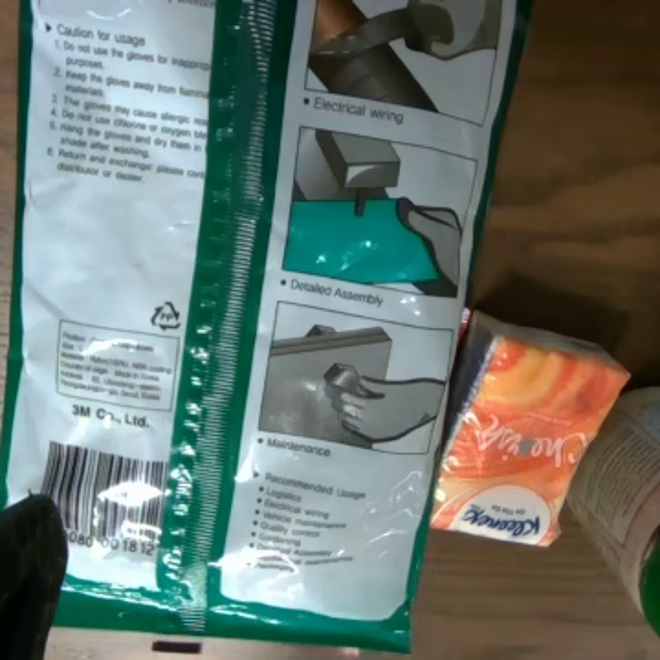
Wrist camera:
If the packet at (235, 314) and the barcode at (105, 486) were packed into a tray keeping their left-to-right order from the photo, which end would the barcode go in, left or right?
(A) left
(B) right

A

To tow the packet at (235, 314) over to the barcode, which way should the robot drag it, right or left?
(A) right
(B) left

B

